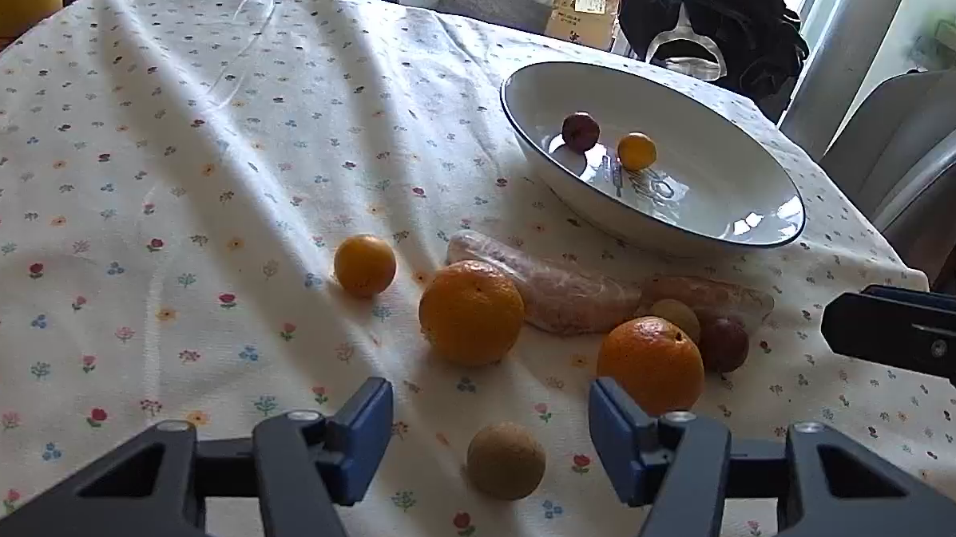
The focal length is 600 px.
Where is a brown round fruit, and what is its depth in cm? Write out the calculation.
Position in the image: (506, 460)
Edges: (467, 449), (544, 475)
Span in the image = √((544 - 467)² + (475 - 449)²) = 81 px
True span ≈ 2.6 cm
Depth = focal length · true span / span in the image = 600 · 2.6 / 81 = 19.3 cm
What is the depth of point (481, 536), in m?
0.174
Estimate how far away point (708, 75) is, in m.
1.224
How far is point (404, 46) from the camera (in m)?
0.469
